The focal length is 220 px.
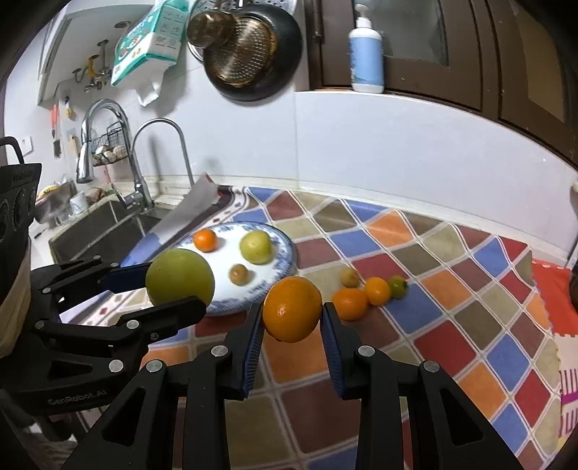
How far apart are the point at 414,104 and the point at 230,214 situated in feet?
1.416

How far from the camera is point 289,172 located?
1.492 feet

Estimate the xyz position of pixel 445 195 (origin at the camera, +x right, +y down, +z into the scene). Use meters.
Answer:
(0.286, -0.100, 0.337)

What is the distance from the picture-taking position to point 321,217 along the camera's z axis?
0.433 meters

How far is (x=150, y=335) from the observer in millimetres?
94

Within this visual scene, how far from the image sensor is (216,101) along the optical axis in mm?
411

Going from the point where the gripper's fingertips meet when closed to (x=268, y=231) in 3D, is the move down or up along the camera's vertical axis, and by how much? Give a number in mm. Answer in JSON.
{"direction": "up", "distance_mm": 67}

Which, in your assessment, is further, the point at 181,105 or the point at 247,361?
the point at 181,105

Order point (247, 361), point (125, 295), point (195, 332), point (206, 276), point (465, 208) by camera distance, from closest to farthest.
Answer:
point (247, 361) < point (206, 276) < point (195, 332) < point (125, 295) < point (465, 208)

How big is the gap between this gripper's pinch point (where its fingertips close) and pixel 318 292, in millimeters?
22

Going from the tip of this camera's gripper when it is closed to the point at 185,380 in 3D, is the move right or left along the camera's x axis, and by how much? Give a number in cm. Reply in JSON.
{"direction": "left", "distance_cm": 4.0}

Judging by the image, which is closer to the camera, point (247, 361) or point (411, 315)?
point (247, 361)

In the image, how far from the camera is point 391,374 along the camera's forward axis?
63mm

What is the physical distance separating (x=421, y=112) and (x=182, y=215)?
1.686 feet

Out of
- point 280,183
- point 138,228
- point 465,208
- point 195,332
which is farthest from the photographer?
point 138,228

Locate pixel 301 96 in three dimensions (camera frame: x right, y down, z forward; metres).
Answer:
(0.017, -0.284, 0.345)

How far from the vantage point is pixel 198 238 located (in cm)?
34.4

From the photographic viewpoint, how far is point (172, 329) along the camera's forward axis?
106mm

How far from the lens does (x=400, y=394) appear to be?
63 millimetres

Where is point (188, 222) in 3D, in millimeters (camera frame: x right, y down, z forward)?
(-233, -61, 460)

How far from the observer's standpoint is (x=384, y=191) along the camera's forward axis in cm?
39.0

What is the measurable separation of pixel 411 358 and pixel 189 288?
0.225m

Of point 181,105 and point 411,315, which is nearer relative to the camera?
point 411,315

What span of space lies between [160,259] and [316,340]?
17.6cm

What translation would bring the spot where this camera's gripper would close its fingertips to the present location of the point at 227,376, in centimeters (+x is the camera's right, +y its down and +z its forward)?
(-2.5, 0.9, -6.0)

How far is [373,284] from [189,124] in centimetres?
56.9

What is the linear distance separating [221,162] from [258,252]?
32.6cm
